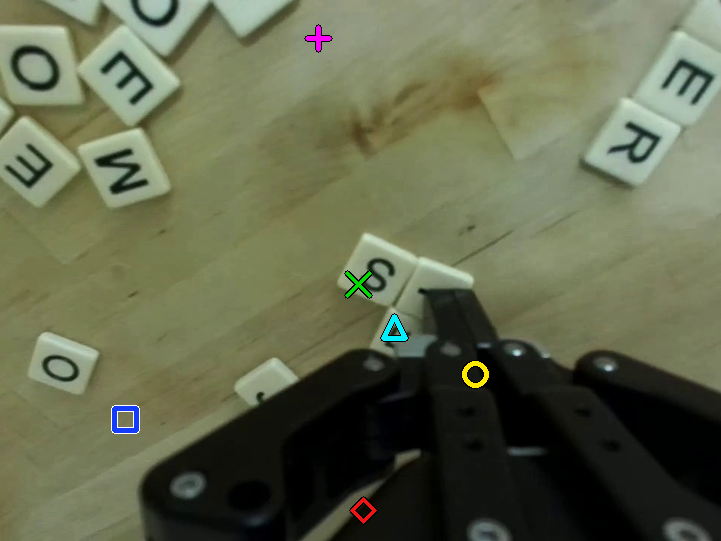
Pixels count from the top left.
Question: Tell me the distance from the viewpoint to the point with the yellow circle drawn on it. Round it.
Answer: 5 inches

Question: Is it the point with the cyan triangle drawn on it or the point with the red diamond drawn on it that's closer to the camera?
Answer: the point with the red diamond drawn on it

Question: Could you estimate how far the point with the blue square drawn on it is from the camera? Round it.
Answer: 8 inches

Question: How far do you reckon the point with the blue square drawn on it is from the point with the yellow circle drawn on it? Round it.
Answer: 5 inches

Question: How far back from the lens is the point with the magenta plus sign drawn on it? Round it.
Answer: 5 inches

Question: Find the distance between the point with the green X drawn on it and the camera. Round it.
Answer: 7 inches

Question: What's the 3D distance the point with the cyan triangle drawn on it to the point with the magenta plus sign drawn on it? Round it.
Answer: 4 inches

